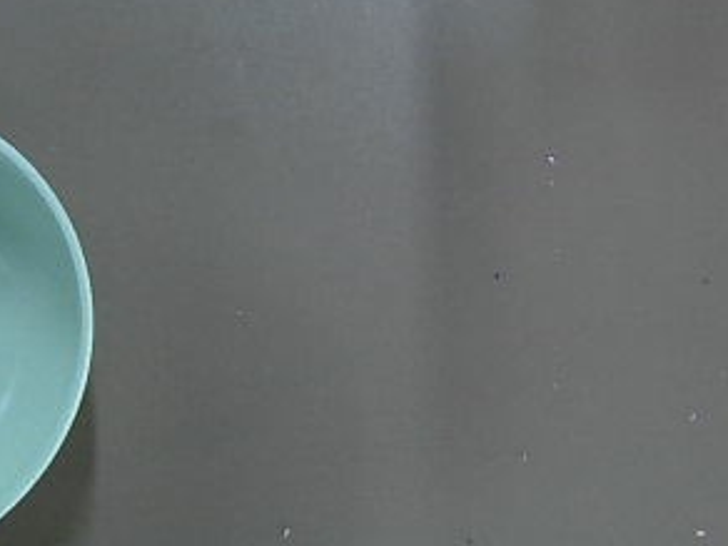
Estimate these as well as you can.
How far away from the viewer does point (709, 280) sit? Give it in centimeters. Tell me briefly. From the viewpoint of this photo, point (709, 280) is 38.8 centimeters away.
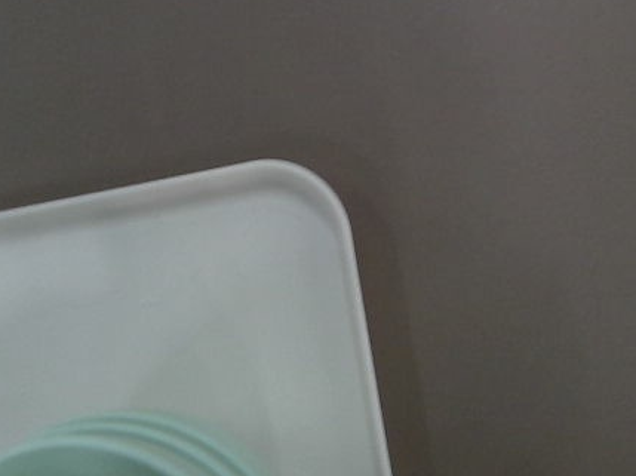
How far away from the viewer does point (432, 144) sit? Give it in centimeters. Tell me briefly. From the viewpoint of this photo, point (432, 144) is 27.6 centimeters away.
